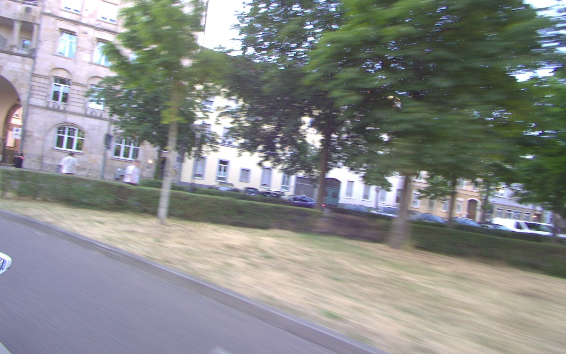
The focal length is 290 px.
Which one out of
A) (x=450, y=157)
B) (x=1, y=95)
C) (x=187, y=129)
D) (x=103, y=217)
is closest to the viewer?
(x=450, y=157)

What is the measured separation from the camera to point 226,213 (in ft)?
27.8

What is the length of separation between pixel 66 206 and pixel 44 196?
26.8 inches

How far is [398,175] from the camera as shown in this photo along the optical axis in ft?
22.2

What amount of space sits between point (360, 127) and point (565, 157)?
1351cm

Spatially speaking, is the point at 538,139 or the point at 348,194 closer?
the point at 538,139

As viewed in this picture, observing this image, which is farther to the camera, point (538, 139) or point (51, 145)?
point (51, 145)

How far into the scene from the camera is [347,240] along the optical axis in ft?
28.6

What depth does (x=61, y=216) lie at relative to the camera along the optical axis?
6.54 m

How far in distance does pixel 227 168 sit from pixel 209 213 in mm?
23694

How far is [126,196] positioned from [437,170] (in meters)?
8.60

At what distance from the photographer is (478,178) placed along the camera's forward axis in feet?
23.7

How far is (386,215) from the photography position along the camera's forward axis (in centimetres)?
1766

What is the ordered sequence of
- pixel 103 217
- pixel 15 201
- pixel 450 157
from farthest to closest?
pixel 15 201
pixel 103 217
pixel 450 157

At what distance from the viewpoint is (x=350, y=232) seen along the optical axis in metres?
9.14

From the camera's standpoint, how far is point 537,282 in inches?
240

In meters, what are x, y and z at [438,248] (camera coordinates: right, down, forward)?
(4.57, 1.81, 8.63)

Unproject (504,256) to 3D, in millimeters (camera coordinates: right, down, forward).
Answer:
(6079, 1904, 8026)

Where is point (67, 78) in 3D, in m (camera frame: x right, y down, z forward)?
(-19.94, -9.47, 26.83)

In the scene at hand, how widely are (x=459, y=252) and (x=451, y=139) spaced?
351 centimetres

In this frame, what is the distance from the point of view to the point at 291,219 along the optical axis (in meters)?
8.84

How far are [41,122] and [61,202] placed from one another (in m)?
24.2

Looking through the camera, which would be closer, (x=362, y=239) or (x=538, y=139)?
(x=362, y=239)
